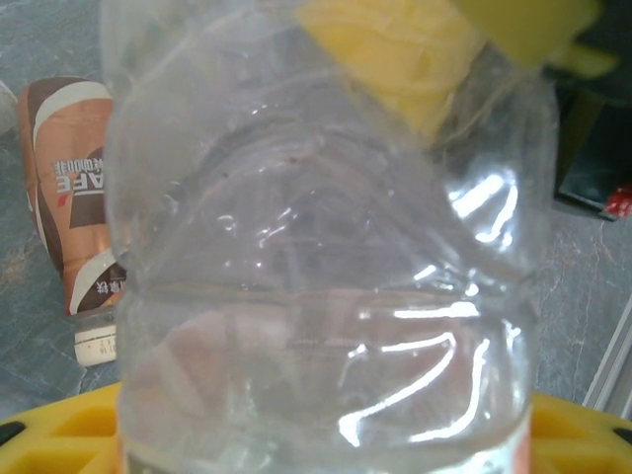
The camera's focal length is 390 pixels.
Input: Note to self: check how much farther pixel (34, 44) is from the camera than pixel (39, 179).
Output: approx. 0.084 metres
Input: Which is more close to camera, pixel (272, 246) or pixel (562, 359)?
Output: pixel (272, 246)
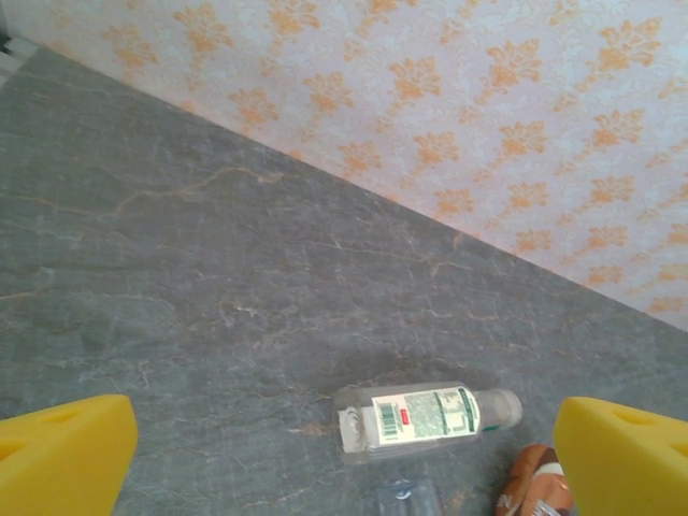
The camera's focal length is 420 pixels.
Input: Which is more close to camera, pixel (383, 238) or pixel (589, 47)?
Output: pixel (589, 47)
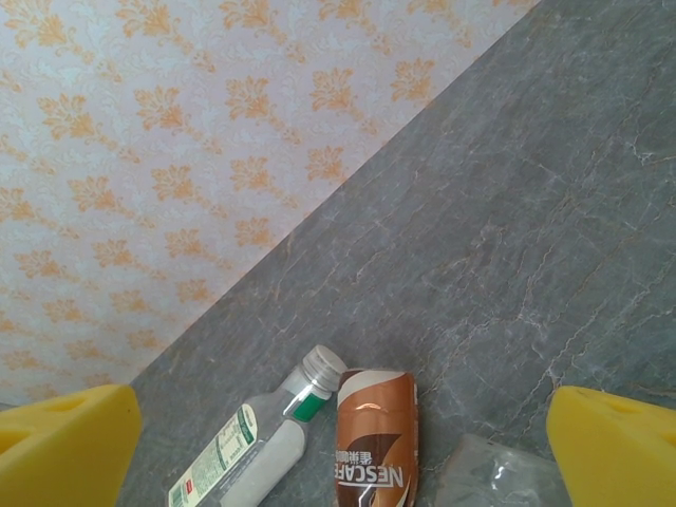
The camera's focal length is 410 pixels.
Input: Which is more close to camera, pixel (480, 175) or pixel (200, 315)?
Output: pixel (480, 175)
